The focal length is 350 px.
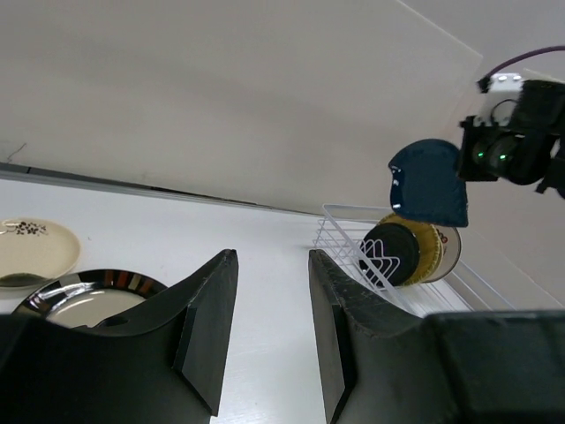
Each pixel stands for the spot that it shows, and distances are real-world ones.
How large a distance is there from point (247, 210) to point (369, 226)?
0.418 m

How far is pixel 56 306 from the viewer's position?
1.484ft

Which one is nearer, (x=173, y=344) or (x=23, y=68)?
(x=173, y=344)

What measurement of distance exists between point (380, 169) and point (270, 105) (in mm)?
422

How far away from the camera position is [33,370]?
35mm

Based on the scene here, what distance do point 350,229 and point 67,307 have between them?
73.9cm

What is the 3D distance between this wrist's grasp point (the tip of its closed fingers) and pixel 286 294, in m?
0.533

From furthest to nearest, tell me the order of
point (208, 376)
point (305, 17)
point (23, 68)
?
point (305, 17) → point (23, 68) → point (208, 376)

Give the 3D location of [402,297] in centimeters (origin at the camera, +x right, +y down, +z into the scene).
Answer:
(27.1, 18.6, 79.7)

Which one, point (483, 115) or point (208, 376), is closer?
point (208, 376)

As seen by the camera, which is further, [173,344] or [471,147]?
[471,147]

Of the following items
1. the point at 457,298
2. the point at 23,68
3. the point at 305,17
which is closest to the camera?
the point at 23,68

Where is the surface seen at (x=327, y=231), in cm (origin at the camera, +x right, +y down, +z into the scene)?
(11.1, 3.8, 89.7)

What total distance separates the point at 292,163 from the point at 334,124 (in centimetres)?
14.5

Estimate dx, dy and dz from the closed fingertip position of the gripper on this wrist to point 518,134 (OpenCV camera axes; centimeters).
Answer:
(30.0, -12.0, 28.0)

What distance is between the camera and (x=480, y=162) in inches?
19.32

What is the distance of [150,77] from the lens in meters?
0.662

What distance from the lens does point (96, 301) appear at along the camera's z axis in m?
0.488

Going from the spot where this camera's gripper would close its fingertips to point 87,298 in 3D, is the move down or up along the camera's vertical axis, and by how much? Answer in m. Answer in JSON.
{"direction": "down", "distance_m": 0.099}

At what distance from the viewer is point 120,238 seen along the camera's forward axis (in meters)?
0.621

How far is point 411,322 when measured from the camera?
6.7 cm

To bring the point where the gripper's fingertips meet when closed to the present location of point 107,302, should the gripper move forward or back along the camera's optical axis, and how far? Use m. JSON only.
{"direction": "forward", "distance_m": 0.344}

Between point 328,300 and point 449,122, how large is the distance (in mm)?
1095

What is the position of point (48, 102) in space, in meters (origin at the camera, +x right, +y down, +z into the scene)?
(-0.432, -0.209, 0.625)

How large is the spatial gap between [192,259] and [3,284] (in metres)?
0.278

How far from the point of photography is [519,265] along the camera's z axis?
84.6cm

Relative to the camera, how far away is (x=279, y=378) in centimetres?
50.9
